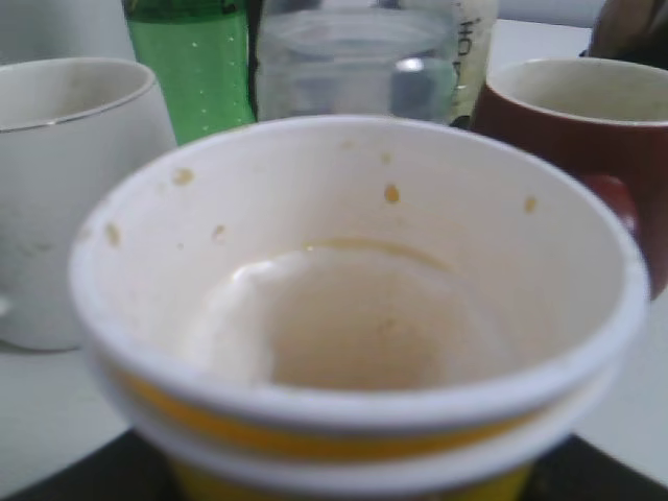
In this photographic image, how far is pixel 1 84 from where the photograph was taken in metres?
0.204

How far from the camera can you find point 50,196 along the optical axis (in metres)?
0.163

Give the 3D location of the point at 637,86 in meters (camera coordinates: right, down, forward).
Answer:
(0.119, -0.058, 0.203)

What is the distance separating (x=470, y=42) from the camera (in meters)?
0.260

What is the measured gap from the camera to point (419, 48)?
0.136m

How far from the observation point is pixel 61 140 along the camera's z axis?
15.8cm

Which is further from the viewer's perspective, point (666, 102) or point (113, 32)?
point (113, 32)

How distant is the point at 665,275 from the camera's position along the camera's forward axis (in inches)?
7.00

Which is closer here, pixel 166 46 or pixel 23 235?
pixel 23 235

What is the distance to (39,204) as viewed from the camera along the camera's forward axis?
16.3 cm

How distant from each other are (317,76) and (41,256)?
0.360ft

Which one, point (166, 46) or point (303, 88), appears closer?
point (303, 88)

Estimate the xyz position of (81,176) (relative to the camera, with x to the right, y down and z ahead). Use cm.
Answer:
(-8.1, -1.8, 16.5)

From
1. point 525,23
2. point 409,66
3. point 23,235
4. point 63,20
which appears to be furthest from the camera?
point 525,23

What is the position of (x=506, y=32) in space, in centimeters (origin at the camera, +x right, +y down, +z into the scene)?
(19.7, -22.9, 59.1)

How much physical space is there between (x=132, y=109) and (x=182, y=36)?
86 millimetres

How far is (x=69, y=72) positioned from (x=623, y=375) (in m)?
0.240

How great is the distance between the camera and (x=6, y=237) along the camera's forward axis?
165 mm

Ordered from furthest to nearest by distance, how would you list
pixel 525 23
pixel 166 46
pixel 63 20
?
pixel 525 23 > pixel 63 20 > pixel 166 46

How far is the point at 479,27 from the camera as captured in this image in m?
0.259

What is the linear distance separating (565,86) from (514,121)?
6.3cm

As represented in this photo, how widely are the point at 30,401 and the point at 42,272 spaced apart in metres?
0.043
